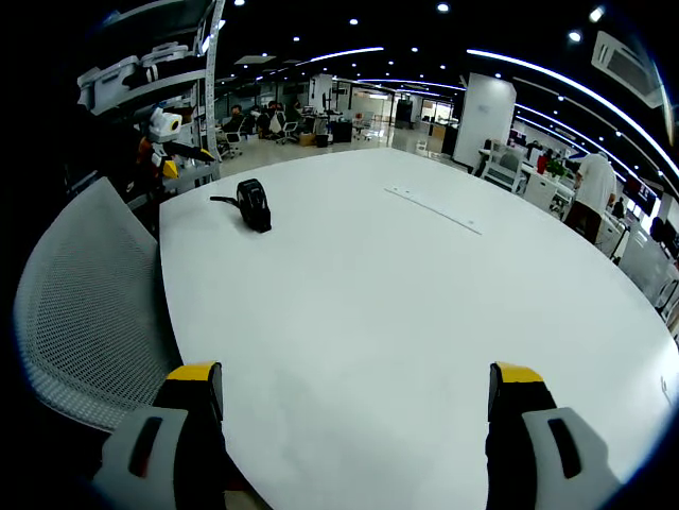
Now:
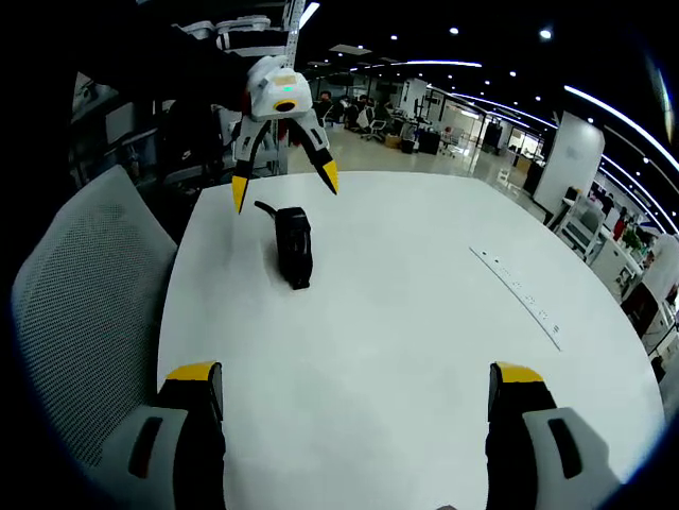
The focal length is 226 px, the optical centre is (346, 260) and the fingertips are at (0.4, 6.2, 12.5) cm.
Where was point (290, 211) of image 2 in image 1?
[248, 183]
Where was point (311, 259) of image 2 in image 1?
[269, 210]
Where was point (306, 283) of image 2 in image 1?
[269, 226]
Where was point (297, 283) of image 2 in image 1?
[263, 228]
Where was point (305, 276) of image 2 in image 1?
[267, 222]
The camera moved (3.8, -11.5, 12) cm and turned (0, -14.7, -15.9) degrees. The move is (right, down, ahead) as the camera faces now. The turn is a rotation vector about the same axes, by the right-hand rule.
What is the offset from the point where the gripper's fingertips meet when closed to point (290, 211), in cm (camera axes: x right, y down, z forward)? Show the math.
Same point in image 1: (248, 183)
Lens distortion: too large to triangulate
Depth by eye: about 30.0 cm
Right of the camera: about -7.9 cm
Down from the camera: about -6.7 cm
From the fingertips = (right, down, depth) - fingertips = (-7.9, -6.7, 30.0) - (0.4, 6.2, 12.5) = (-8.3, -12.9, 17.5) cm
Between the fingers? no
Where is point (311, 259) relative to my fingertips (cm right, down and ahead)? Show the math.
Same point in image 1: (269, 210)
Lens distortion: too large to triangulate
Depth by eye: about 31.1 cm
Right of the camera: about -5.0 cm
Down from the camera: about -0.1 cm
From the fingertips = (right, down, depth) - fingertips = (-5.0, -0.1, 31.1) - (0.4, 6.2, 12.5) = (-5.4, -6.3, 18.6) cm
Between the fingers? no
